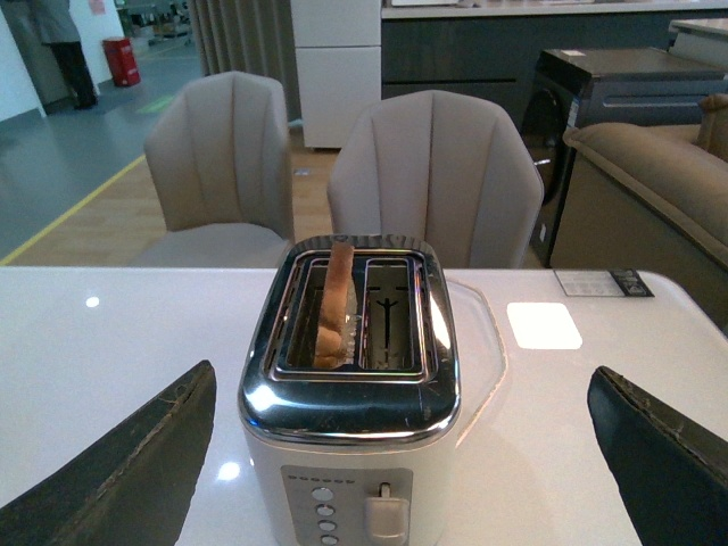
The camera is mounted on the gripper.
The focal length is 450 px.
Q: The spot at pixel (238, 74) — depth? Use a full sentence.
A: From where the picture was taken, the spot at pixel (238, 74) is about 1.386 metres away.
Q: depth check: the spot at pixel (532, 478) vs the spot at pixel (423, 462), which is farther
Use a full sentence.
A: Depth comparison of the spot at pixel (532, 478) and the spot at pixel (423, 462): the farther is the spot at pixel (532, 478).
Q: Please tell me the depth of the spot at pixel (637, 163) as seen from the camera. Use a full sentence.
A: From the look of it, the spot at pixel (637, 163) is 1.347 metres from the camera.
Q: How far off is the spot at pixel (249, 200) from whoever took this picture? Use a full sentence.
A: The spot at pixel (249, 200) sits 1.504 metres from the camera.
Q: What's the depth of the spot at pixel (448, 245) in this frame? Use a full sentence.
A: The z-distance from the camera to the spot at pixel (448, 245) is 1.197 metres.
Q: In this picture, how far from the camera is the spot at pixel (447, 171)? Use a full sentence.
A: The range from the camera to the spot at pixel (447, 171) is 1.100 metres.
